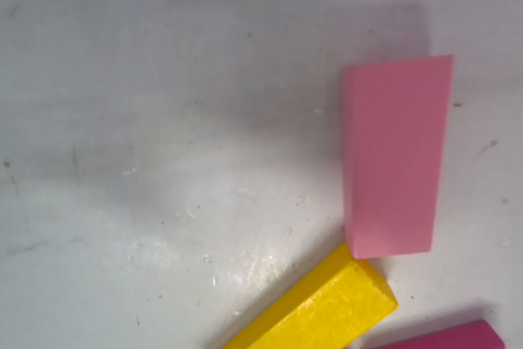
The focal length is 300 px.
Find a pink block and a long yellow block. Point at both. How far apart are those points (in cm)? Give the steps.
Pink block: at (394, 93), depth: about 8.5 cm
Long yellow block: at (342, 297), depth: about 11.3 cm
Offset in the image plane: about 6.3 cm
Depth offset = 11.3 - 8.5 = 2.8 cm
Straight-line distance = sqrt(offset in the image plane^2 + depth offset^2) = sqrt(6.3^2 + 2.8^2) = 6.9 cm
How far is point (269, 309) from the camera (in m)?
0.129
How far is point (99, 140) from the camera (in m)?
0.102
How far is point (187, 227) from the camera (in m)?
0.116
